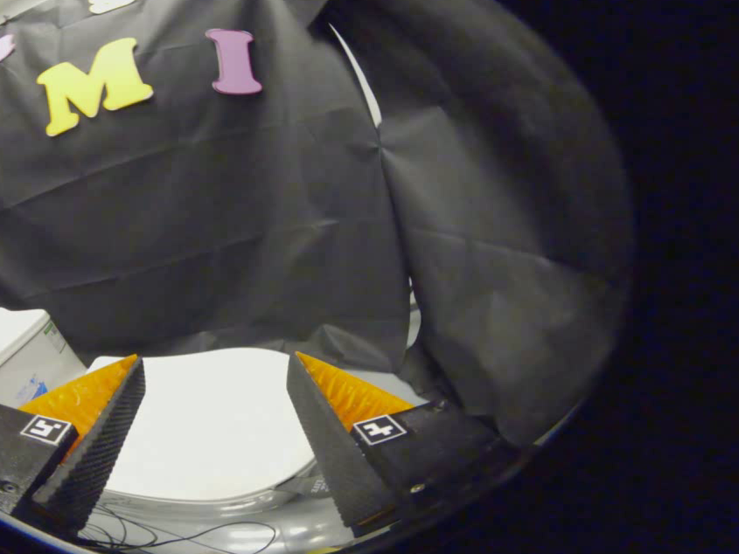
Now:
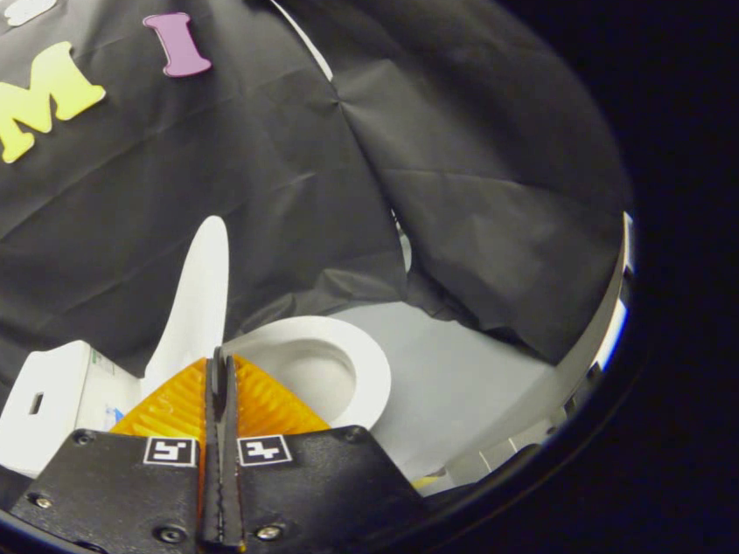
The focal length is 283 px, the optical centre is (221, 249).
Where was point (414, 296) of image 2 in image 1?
[406, 371]
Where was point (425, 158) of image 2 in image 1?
[455, 220]
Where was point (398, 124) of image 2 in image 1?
[434, 179]
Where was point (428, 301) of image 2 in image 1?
[419, 379]
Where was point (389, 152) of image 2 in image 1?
[420, 209]
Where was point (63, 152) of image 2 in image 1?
[100, 139]
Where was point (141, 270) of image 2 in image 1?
[137, 273]
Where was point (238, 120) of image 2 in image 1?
[276, 148]
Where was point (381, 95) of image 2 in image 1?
[424, 146]
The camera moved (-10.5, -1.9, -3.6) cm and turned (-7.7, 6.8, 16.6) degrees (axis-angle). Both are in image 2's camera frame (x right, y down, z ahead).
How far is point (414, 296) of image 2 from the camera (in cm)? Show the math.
Same point in image 1: (406, 371)
Lens distortion: too large to triangulate
Estimated depth ≈ 94.2 cm
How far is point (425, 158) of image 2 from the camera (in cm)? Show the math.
Same point in image 1: (455, 220)
Lens distortion: too large to triangulate
Estimated depth ≈ 58.7 cm
